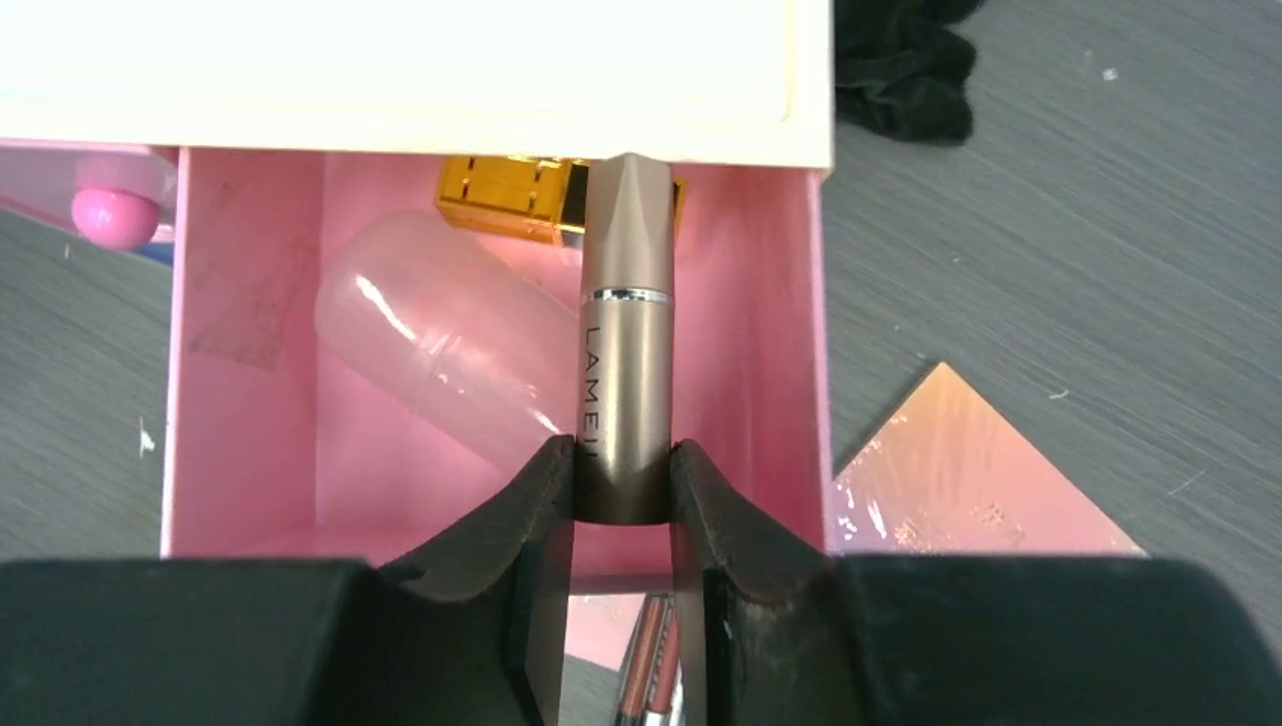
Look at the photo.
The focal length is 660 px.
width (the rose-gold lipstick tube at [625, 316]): 0.019m
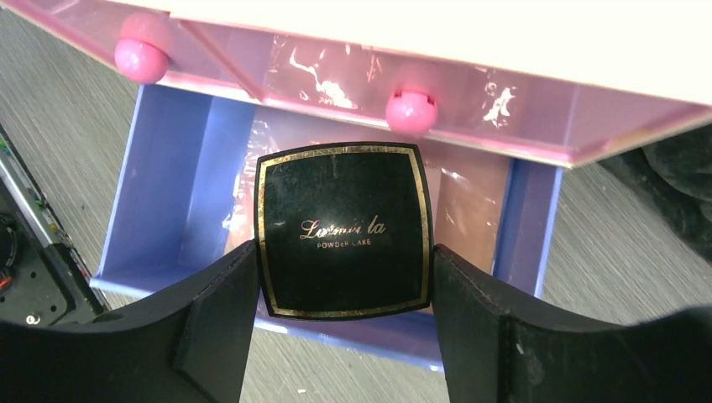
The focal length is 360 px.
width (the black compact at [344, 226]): 0.065m
